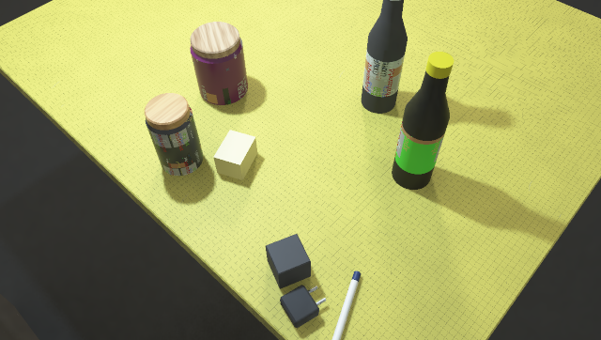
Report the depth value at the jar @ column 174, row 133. around 0.720 metres
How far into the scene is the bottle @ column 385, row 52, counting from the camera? around 0.770 metres
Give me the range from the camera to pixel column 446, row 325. around 0.658 metres
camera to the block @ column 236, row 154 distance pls around 0.777 metres
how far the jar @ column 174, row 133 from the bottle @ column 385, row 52 around 0.334 metres
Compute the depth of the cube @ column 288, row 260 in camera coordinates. around 0.664 metres
